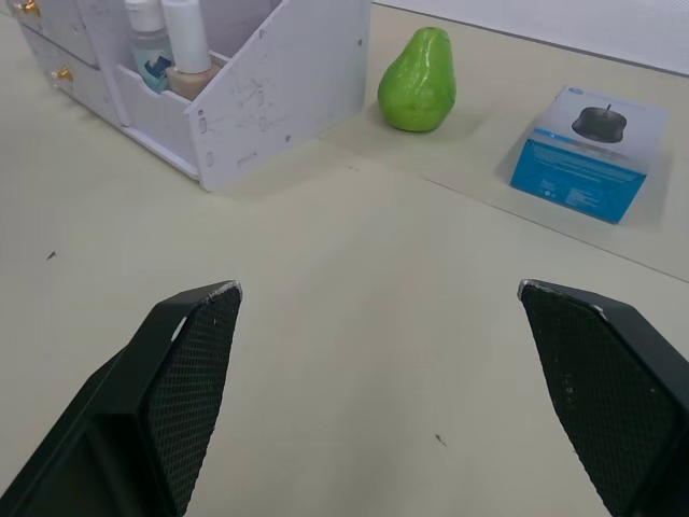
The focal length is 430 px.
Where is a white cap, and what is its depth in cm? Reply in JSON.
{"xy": [185, 27], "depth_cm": 27.1}
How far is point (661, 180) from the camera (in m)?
0.343
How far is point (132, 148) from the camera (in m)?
0.357
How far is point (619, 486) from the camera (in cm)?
6.8
